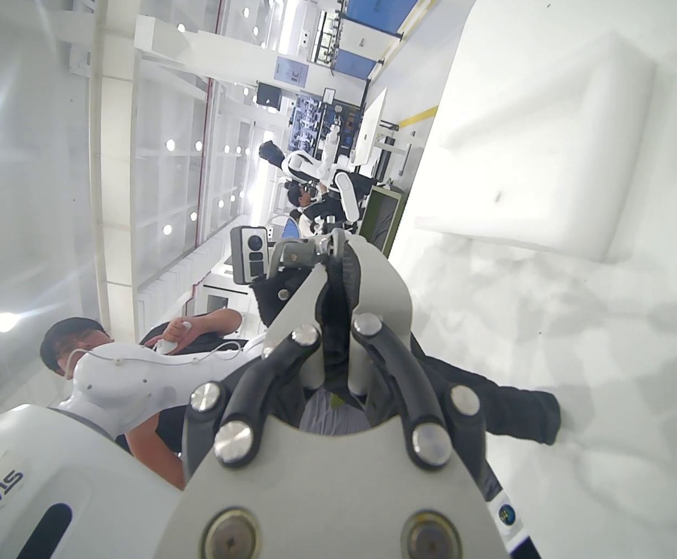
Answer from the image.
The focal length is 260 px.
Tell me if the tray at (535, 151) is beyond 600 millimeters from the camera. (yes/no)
No.
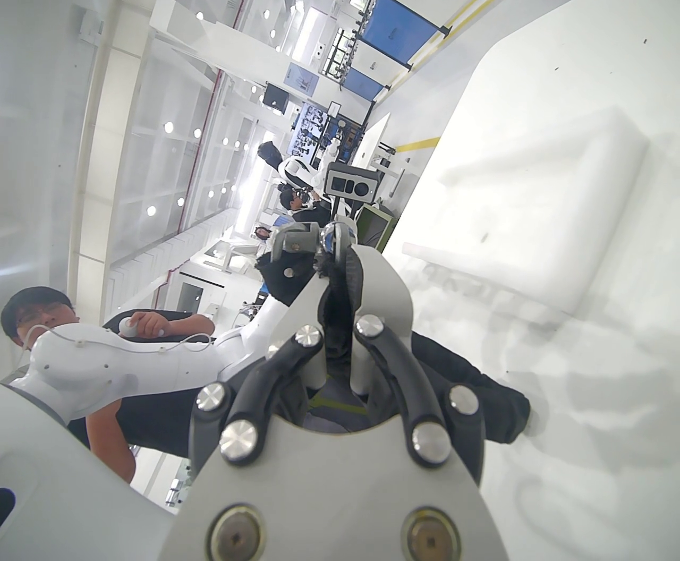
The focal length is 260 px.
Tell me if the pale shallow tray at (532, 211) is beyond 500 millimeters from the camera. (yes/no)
No.
